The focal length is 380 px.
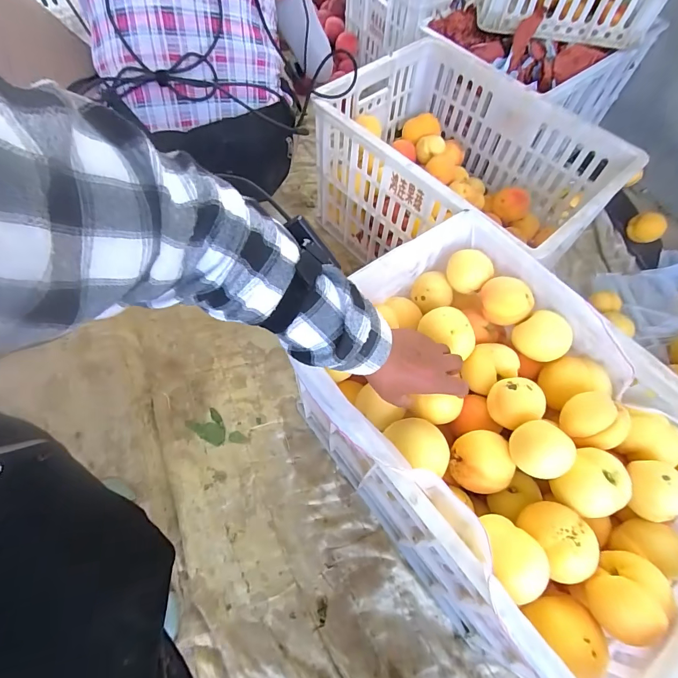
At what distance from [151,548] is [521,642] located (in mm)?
321

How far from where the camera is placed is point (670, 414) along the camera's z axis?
45.6cm

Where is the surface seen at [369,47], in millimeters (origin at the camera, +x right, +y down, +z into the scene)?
(91, -876, 1136)

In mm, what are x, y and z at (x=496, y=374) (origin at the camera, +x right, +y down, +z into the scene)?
(206, 47, 494)

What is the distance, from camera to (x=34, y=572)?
0.834 ft

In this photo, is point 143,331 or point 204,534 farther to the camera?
point 143,331

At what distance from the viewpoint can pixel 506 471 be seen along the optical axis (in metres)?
0.439

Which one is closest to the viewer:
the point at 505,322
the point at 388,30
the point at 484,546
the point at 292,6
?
the point at 484,546

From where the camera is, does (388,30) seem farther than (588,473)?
Yes

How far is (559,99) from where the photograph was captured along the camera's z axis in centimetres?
75.4

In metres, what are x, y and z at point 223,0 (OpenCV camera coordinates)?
(-0.175, -0.513, 0.574)

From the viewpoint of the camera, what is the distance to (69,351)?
0.751 m

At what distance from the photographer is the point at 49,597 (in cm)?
25.2

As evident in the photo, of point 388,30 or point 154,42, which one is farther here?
point 388,30

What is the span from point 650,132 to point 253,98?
1.020 m

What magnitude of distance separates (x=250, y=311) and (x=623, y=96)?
1.249 metres

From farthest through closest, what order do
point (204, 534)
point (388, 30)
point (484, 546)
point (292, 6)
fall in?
point (388, 30) → point (292, 6) → point (204, 534) → point (484, 546)

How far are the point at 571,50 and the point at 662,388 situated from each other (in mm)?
744

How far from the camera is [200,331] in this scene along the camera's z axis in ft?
2.597

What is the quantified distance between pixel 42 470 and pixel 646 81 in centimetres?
142.4

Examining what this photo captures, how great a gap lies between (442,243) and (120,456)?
2.132 ft

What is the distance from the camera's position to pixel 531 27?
2.597 feet

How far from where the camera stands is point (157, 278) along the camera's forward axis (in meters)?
0.235
